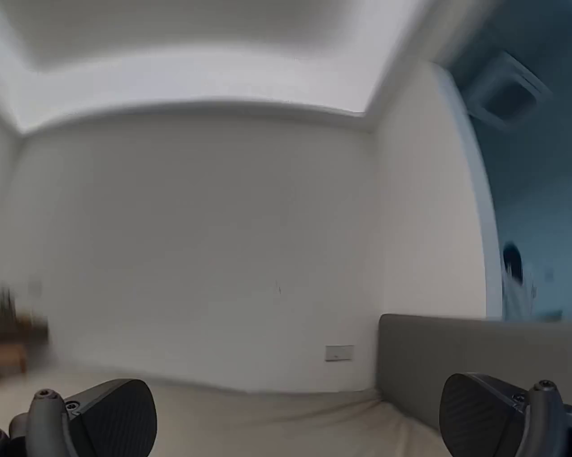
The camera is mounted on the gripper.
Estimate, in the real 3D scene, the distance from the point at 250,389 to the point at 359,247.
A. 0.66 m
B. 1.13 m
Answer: B.
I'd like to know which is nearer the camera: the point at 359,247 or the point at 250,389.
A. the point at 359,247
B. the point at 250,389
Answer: B.
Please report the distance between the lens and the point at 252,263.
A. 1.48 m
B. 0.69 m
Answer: A.
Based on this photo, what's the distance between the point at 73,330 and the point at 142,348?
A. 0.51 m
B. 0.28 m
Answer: A.
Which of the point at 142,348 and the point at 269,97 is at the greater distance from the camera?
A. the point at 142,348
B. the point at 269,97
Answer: B.
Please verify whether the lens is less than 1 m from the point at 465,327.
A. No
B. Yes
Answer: B.
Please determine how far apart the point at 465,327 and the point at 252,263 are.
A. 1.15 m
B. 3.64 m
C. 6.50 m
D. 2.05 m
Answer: A.
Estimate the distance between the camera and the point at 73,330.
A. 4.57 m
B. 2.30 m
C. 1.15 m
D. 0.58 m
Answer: C.
